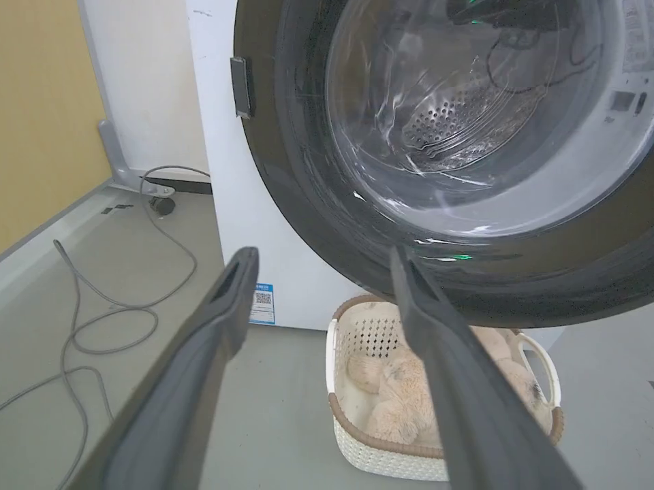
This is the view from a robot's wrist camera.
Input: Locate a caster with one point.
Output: column 162, row 204
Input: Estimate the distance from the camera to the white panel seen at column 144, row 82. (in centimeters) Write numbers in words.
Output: Ninety-two centimetres.
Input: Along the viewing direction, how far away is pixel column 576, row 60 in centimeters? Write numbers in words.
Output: Thirty-five centimetres.
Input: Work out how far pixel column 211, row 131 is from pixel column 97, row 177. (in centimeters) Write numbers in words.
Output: Seventy-four centimetres.
